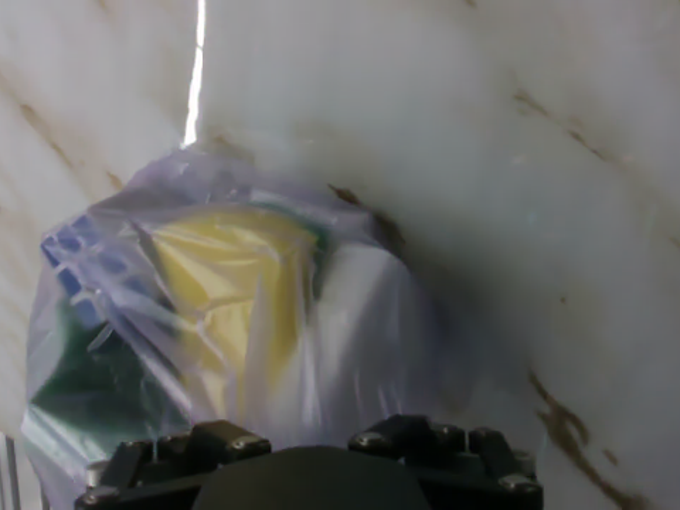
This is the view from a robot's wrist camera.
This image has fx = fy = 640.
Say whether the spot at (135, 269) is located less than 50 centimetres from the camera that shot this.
yes

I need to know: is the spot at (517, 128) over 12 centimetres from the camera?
yes

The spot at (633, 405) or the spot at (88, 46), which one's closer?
the spot at (633, 405)

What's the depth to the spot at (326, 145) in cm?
approx. 29.9 centimetres

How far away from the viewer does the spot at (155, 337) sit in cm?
approx. 24.2 centimetres

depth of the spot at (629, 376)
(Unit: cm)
approx. 27.7 centimetres

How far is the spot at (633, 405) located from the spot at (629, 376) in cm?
approx. 1.5 centimetres

